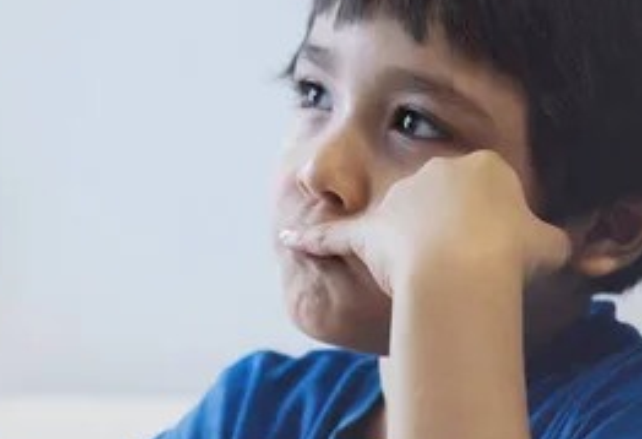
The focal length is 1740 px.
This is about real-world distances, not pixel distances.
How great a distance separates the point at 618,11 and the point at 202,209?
639 mm

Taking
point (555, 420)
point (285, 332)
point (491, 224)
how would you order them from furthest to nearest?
point (285, 332) > point (555, 420) > point (491, 224)

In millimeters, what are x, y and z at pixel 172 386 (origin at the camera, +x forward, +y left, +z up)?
(1450, 124, -140)

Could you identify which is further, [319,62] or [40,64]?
[40,64]

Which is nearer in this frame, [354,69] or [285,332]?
[354,69]

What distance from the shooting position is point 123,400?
1411 mm

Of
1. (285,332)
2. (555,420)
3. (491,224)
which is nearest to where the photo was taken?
(491,224)

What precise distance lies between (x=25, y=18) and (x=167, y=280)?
277mm

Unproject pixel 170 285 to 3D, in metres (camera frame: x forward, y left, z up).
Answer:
(1.45, 0.13, -0.06)

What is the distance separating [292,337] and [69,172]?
0.88ft

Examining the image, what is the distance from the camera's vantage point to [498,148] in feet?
2.72

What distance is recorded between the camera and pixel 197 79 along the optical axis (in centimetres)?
145

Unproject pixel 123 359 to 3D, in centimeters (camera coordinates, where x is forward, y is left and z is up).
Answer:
(148, 17, -12)

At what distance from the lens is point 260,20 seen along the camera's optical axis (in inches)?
55.8

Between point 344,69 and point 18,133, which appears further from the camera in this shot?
point 18,133

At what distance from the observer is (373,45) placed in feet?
2.66

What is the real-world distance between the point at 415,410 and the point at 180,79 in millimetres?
805

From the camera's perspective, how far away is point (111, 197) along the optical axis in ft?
4.87

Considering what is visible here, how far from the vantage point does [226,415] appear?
1006mm

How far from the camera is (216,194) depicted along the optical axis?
143 cm

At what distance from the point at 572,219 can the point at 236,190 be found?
0.58 metres

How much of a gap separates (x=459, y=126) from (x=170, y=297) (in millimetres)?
673

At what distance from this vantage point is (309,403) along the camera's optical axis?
0.98m
